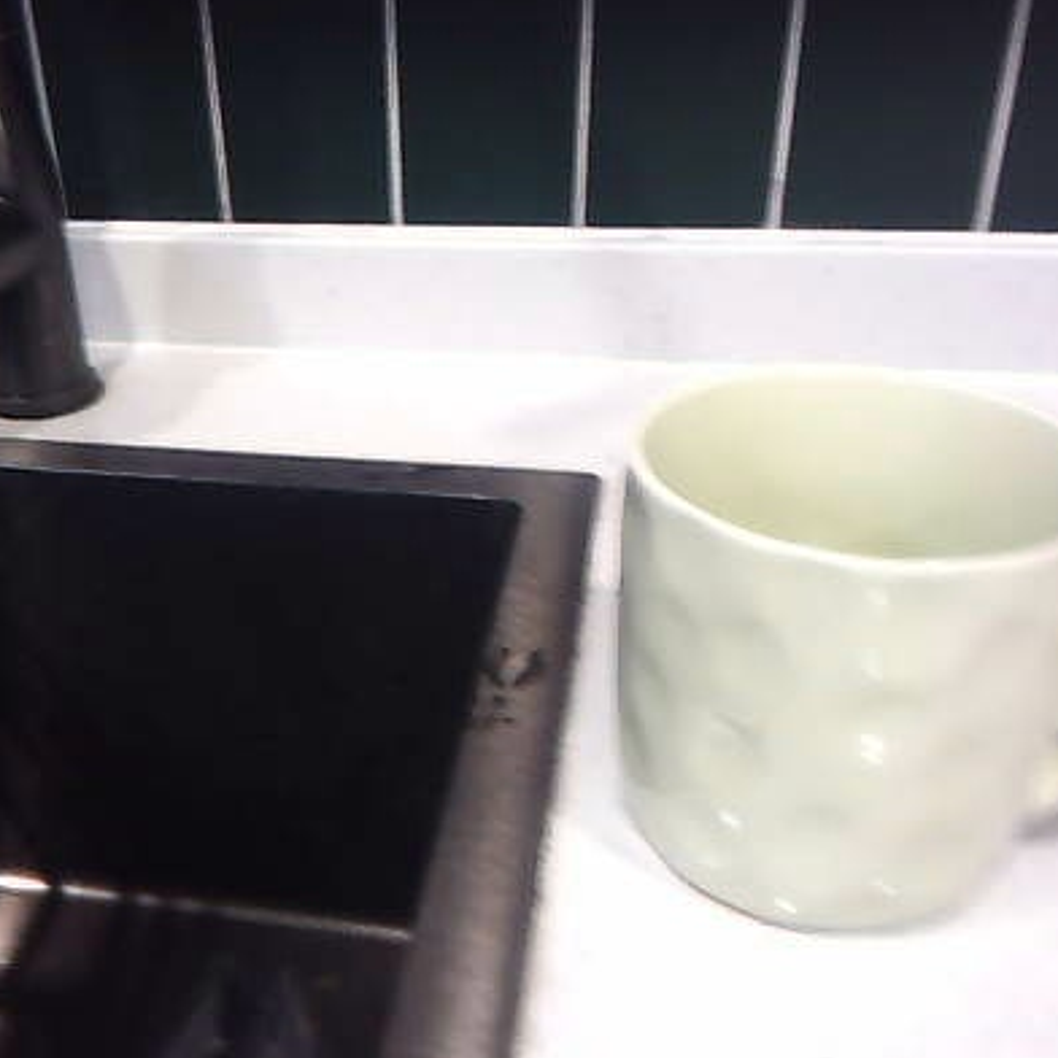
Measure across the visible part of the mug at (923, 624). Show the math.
Physical size ≈ 11.4 cm
Edge pixels: (923, 381), (923, 921)
Size in pixels = 921 − 381 = 540 px
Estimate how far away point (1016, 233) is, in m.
0.483
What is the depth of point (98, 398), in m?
0.520
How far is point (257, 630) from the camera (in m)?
0.458
